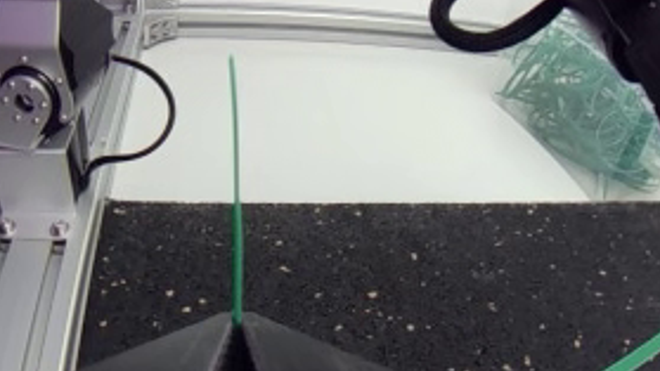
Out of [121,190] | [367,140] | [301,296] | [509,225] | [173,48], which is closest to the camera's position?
[301,296]

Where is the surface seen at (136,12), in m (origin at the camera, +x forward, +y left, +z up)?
(0.614, 0.236, 0.217)

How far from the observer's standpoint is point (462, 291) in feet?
1.25

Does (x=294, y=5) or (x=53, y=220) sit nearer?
(x=53, y=220)

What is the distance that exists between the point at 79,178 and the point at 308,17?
442 mm

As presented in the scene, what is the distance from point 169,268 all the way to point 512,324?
246mm

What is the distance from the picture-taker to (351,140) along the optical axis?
0.53 metres

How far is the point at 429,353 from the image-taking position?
334 mm

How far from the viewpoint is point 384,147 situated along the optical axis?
0.53m

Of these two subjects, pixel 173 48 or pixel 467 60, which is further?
pixel 467 60

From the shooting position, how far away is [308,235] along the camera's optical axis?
1.319ft

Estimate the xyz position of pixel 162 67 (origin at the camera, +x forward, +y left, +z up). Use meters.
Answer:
(0.601, 0.195, 0.140)

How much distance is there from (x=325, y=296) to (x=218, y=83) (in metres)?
0.32

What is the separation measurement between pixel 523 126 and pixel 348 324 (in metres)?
0.38

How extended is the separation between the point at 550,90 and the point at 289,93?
291 millimetres

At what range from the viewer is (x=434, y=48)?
75.7 centimetres

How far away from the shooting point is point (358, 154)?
0.51 metres

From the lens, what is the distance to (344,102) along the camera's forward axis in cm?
59.2

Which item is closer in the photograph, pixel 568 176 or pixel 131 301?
pixel 131 301

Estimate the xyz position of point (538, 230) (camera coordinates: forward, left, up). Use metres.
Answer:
(0.452, -0.186, -0.039)

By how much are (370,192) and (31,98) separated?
297 mm

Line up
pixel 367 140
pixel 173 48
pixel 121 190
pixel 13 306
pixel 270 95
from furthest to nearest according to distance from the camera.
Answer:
1. pixel 173 48
2. pixel 270 95
3. pixel 367 140
4. pixel 121 190
5. pixel 13 306

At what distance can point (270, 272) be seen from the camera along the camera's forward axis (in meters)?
0.37
